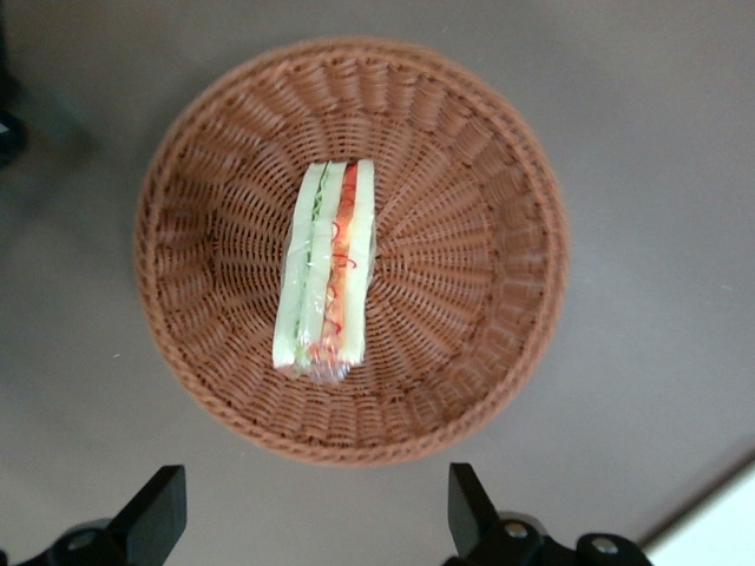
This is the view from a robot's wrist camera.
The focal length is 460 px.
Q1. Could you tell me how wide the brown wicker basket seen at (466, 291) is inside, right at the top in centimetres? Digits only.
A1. 27.6

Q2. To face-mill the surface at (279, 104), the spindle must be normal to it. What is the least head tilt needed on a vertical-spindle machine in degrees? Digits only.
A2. 50

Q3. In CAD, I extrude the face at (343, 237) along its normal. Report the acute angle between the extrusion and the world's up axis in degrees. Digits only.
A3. 40

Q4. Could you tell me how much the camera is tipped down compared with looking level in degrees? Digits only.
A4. 79

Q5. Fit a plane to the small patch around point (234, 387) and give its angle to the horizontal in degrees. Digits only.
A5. 59

